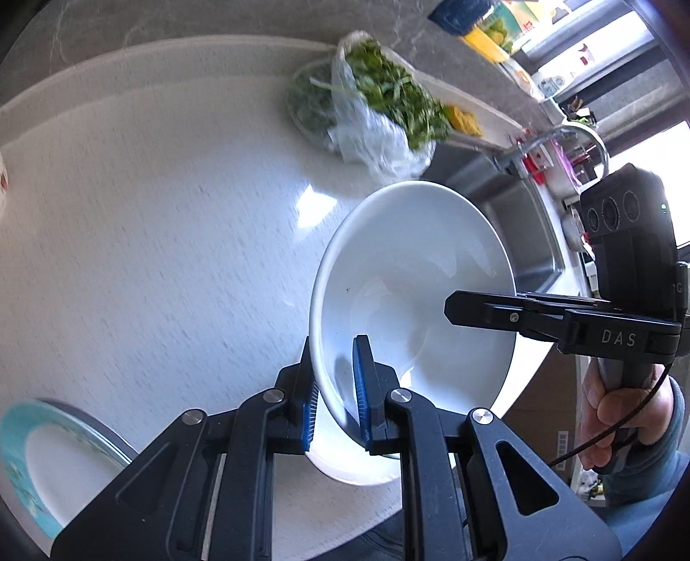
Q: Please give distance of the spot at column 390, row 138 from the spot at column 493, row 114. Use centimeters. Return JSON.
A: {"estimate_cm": 66.9}
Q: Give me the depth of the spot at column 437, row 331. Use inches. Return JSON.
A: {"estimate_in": 5.9}
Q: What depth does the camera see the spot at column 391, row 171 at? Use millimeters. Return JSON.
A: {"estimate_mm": 324}
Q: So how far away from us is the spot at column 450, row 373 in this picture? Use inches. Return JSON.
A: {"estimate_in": 5.7}
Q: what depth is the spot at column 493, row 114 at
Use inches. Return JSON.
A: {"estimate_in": 25.1}
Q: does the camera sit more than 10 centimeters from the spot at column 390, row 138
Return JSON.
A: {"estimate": true}
